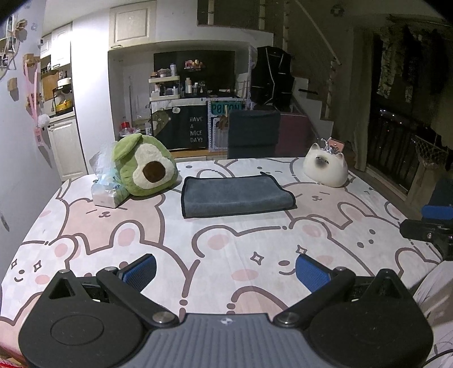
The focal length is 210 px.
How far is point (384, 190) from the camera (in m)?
2.212
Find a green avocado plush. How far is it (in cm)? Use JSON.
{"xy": [145, 165], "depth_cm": 55.5}
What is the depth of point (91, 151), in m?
1.943
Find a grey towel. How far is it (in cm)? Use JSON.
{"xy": [213, 197], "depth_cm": 56.9}
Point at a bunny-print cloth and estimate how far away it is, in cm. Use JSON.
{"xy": [230, 265], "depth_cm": 39.5}
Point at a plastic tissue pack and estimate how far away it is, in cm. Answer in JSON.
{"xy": [109, 192], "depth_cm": 51.3}
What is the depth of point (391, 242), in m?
0.436
